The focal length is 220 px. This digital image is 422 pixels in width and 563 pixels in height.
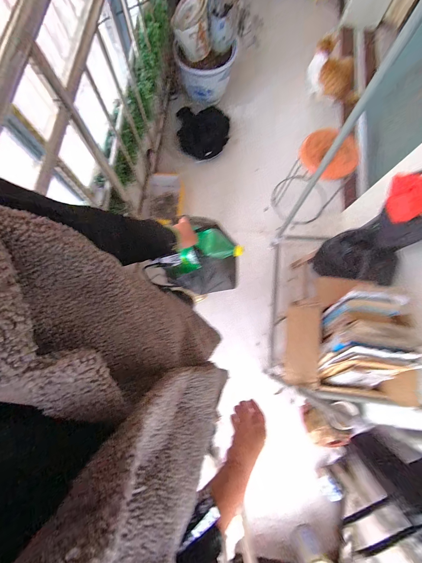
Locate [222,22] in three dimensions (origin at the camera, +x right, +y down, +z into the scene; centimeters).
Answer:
(6.3, -143.2, 124.1)

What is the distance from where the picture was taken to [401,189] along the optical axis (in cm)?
67.1

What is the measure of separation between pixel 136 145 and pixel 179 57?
0.774m

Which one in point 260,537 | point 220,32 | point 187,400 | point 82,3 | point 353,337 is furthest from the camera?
point 220,32

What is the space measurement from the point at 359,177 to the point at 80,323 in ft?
6.165

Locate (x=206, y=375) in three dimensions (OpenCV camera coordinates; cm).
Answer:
(-0.5, 11.0, 26.3)

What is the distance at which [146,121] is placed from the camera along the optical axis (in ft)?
3.770

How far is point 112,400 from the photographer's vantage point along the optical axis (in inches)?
5.94

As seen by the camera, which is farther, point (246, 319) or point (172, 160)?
point (172, 160)

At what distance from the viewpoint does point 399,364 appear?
2.123 feet

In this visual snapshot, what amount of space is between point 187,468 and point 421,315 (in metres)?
1.056

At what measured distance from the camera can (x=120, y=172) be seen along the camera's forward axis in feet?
3.390

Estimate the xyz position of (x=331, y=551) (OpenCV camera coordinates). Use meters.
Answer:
(0.510, 1.139, 0.946)

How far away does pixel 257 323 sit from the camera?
1349 mm

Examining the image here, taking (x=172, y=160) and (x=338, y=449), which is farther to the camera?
(x=172, y=160)

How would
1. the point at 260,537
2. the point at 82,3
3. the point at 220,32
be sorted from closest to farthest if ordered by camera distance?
the point at 82,3, the point at 260,537, the point at 220,32

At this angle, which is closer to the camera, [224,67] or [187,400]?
[187,400]

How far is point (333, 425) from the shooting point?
101.1 cm

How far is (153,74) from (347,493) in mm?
2165

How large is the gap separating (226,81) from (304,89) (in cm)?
66.1

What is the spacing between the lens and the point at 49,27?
825mm

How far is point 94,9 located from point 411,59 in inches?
58.86

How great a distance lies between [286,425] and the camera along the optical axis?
1.221 m
